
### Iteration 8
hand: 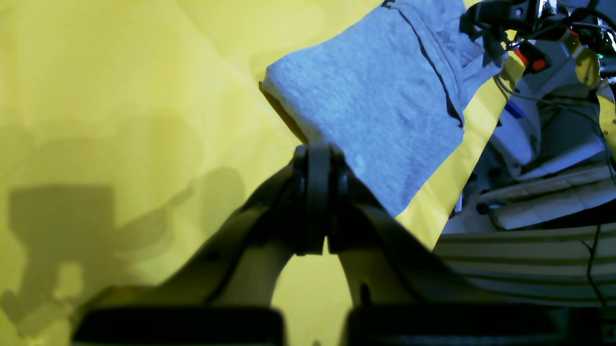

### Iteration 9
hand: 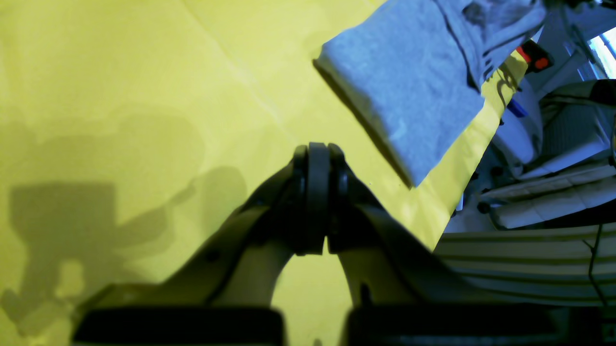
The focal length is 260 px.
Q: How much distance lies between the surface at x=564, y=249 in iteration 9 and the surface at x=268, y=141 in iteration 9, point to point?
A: roughly 0.321 meters
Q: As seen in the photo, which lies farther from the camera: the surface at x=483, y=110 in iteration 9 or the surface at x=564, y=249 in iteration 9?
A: the surface at x=483, y=110 in iteration 9
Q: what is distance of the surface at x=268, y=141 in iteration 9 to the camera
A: roughly 0.206 meters
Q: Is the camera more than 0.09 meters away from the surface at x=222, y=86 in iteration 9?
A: yes
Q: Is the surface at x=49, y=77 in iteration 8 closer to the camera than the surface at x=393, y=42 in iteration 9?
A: yes
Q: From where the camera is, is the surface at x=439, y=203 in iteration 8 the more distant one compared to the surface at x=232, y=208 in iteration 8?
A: yes
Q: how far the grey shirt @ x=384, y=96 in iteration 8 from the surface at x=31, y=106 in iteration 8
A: roughly 0.283 meters
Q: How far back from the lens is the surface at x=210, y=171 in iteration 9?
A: roughly 0.181 meters
